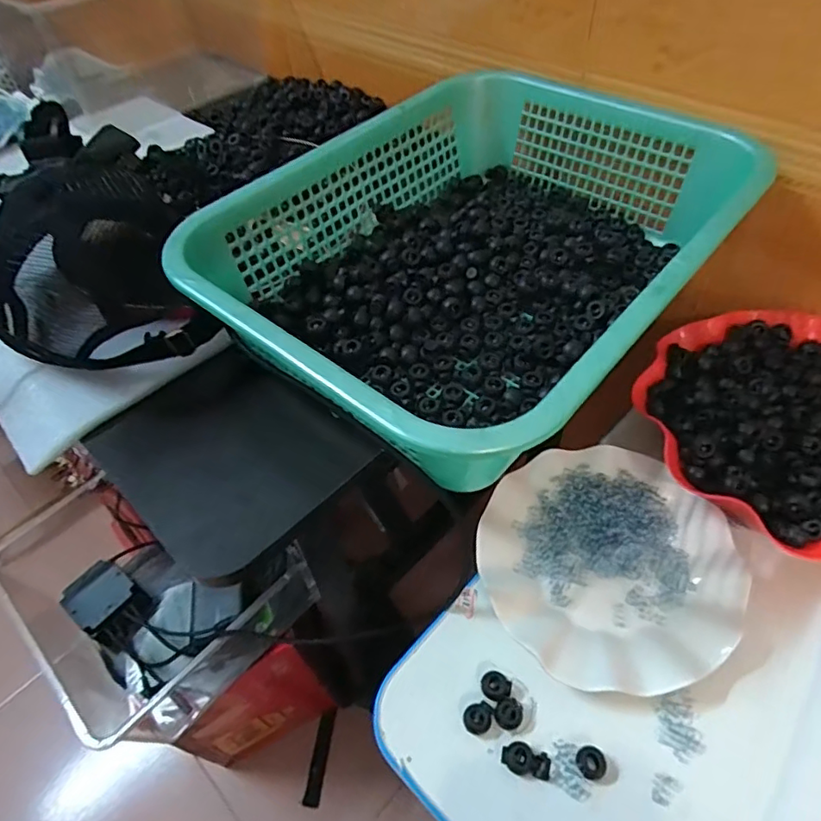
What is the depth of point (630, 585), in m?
0.402
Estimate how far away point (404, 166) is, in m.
0.385
